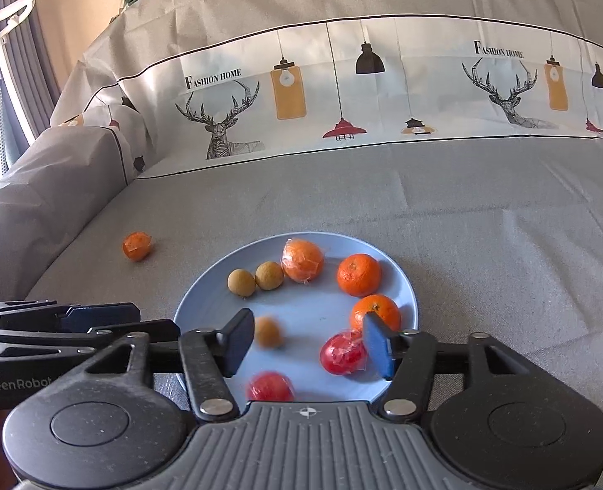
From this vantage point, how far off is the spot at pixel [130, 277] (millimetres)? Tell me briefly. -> The depth of the spot at pixel [130, 277] is 346 millimetres.
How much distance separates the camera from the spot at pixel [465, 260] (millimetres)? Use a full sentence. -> The scene depth at the spot at pixel [465, 260] is 273 millimetres.
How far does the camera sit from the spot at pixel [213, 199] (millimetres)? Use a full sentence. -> The range from the camera to the spot at pixel [213, 199] is 453 millimetres.
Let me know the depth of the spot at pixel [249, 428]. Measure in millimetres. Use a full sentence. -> The distance between the lens and the spot at pixel [249, 428] is 51 millimetres.
